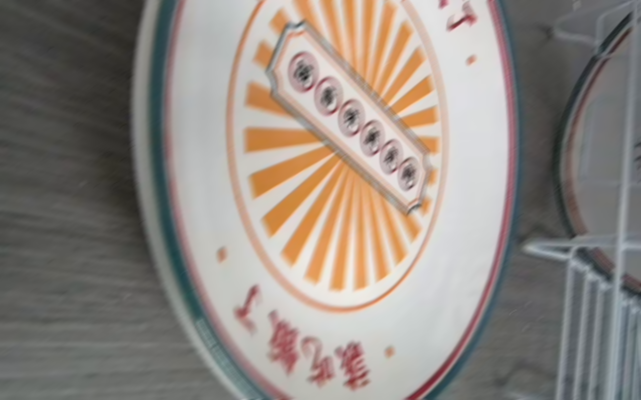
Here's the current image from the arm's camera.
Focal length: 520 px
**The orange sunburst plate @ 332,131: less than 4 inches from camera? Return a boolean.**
false

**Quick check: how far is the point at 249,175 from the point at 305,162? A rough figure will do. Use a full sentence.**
The Euclidean distance from the point at 249,175 to the point at 305,162 measures 1 inch.

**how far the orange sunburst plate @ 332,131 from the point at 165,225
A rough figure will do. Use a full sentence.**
The straight-line distance between the orange sunburst plate @ 332,131 and the point at 165,225 is 3 inches.

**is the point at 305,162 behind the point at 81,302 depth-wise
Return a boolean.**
true

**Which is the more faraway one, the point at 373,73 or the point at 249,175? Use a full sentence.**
When the point at 373,73 and the point at 249,175 are compared by camera distance, the farther is the point at 373,73.

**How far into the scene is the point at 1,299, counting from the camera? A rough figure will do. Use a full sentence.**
The z-distance from the camera to the point at 1,299 is 5 inches.

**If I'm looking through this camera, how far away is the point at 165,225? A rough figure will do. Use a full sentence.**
In this image, the depth of the point at 165,225 is roughly 5 inches.

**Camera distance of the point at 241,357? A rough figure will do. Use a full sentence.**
From the viewpoint of this photo, the point at 241,357 is 6 inches away.

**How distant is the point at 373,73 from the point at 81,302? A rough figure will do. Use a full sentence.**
Measured in 3D, the distance from the point at 81,302 to the point at 373,73 is 5 inches.

